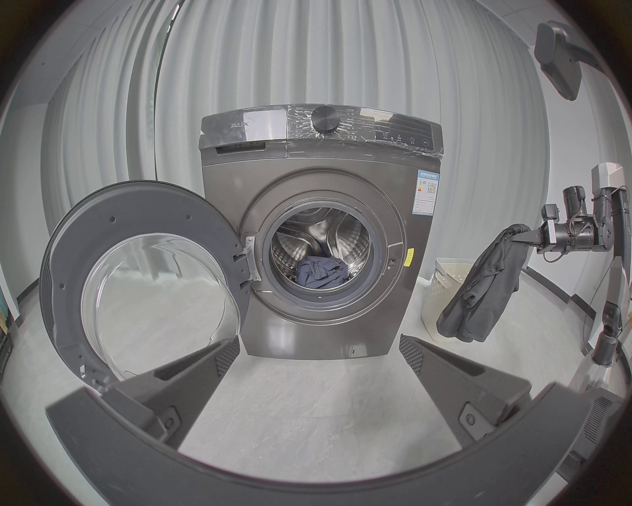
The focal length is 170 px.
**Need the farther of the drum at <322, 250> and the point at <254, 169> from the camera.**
drum at <322, 250>

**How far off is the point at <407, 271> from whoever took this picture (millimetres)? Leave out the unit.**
459

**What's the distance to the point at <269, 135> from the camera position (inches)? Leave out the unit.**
12.2

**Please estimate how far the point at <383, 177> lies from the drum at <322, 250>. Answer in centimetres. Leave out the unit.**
43.3

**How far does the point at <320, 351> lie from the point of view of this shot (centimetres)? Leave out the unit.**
59.6

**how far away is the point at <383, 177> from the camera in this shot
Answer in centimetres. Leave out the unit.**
35.6

